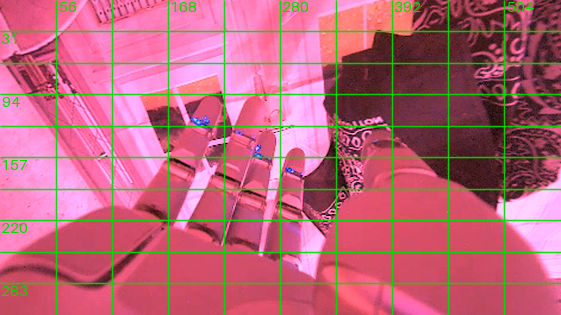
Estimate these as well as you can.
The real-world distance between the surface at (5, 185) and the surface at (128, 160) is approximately 0.236m.
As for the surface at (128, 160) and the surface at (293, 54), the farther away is the surface at (128, 160).
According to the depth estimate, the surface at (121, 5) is 0.443m from the camera.
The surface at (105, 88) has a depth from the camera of 0.495m.
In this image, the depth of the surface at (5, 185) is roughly 0.480m.
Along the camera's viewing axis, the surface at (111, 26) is 0.455m out.
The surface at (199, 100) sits 0.524m from the camera.
